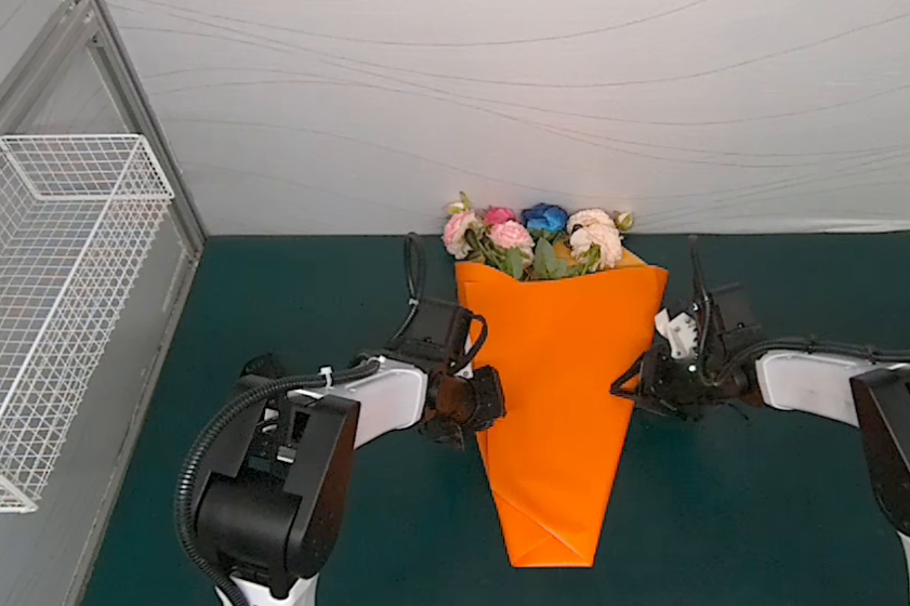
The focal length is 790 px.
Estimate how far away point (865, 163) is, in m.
1.189
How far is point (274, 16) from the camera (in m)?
0.982
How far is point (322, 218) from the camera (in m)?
1.232
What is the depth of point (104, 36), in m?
0.971
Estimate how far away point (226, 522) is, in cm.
53.5
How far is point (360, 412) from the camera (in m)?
0.566
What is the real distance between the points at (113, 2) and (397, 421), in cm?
66.7
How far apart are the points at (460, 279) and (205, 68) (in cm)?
43.3
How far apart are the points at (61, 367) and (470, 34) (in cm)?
61.0
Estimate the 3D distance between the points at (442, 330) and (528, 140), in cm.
40.1
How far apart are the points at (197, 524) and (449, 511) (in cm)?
44.8
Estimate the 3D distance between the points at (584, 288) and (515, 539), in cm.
37.5
